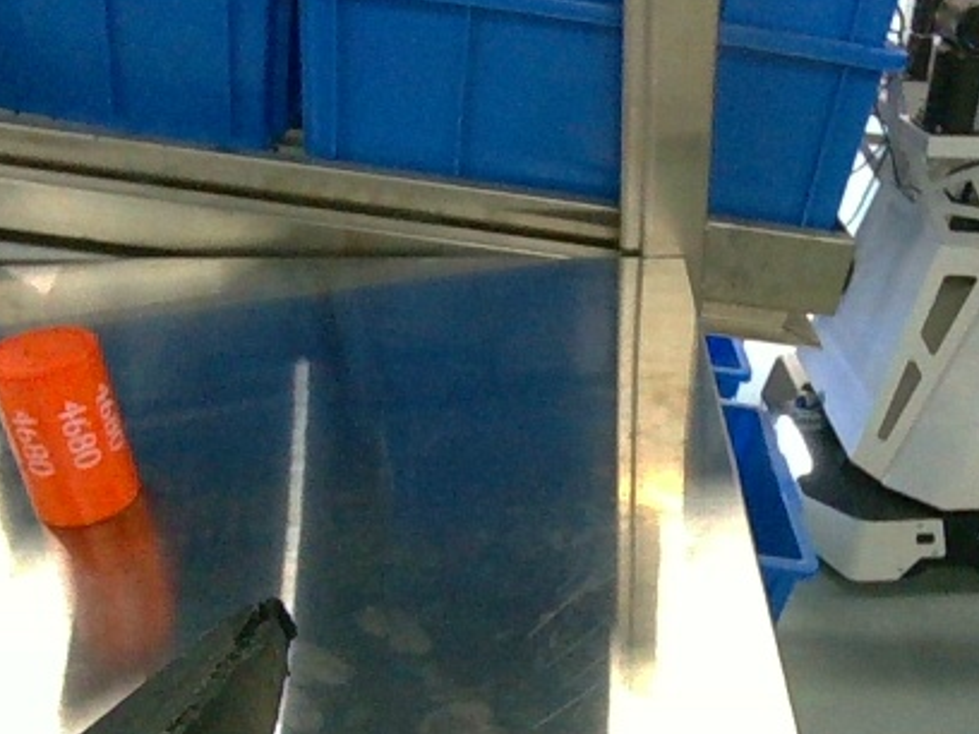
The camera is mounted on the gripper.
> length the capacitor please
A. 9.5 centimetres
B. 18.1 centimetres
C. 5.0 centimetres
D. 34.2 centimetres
A. 9.5 centimetres
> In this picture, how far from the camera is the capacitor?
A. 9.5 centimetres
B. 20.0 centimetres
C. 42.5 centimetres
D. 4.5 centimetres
C. 42.5 centimetres
